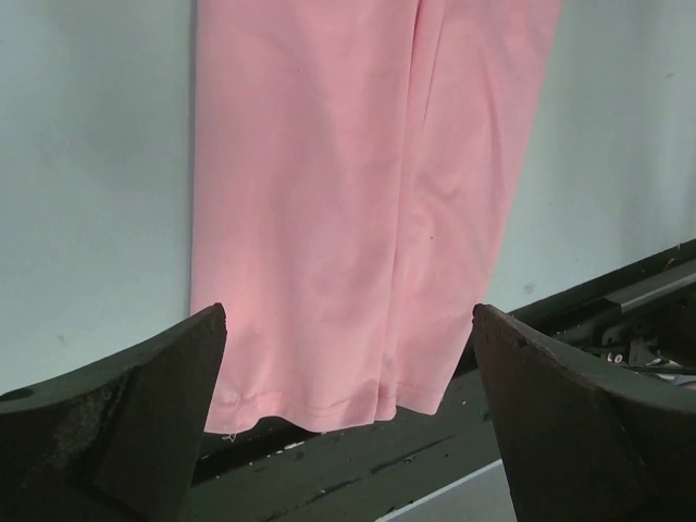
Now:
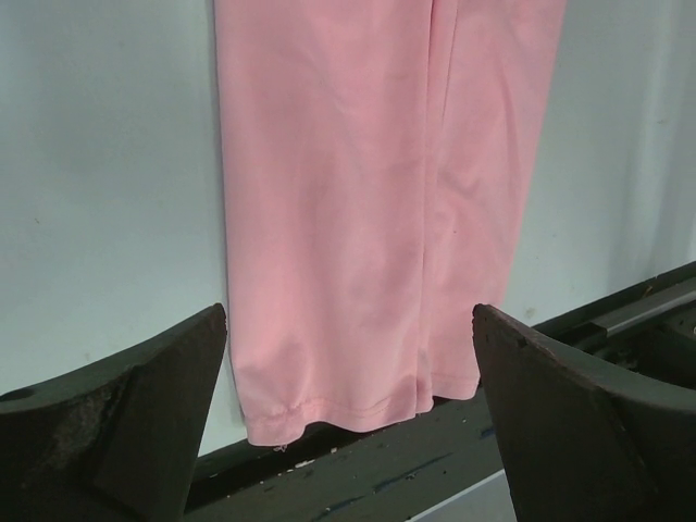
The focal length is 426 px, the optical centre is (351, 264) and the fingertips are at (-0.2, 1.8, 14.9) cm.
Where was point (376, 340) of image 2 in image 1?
[339, 338]
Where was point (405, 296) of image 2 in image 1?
[372, 295]
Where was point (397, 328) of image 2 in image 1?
[362, 329]
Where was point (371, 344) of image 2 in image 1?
[333, 341]
